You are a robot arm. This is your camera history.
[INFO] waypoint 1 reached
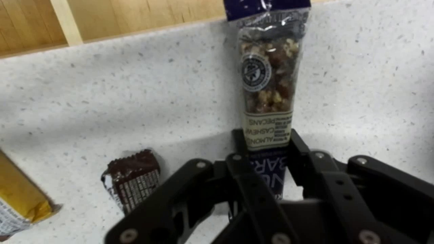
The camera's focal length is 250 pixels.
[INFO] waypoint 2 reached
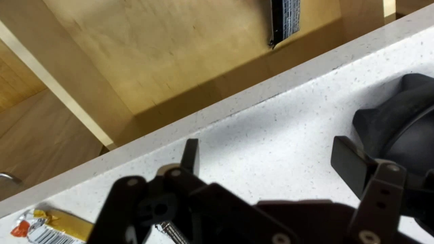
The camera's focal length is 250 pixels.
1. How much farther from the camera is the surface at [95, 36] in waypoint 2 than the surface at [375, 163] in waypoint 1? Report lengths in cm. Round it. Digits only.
20
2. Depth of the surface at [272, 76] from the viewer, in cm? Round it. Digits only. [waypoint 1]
13
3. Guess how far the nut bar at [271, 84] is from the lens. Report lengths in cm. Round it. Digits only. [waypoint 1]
13
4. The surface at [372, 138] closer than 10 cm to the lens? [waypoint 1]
no
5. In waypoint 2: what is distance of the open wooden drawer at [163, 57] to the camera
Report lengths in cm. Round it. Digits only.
35
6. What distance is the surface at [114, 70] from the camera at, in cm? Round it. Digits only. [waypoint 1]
15
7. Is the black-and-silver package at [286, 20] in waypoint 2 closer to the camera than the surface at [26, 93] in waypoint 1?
no
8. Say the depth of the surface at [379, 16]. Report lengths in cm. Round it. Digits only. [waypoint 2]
27
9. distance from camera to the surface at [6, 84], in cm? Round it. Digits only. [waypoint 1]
15
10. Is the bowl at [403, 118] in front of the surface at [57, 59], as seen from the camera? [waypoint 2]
yes
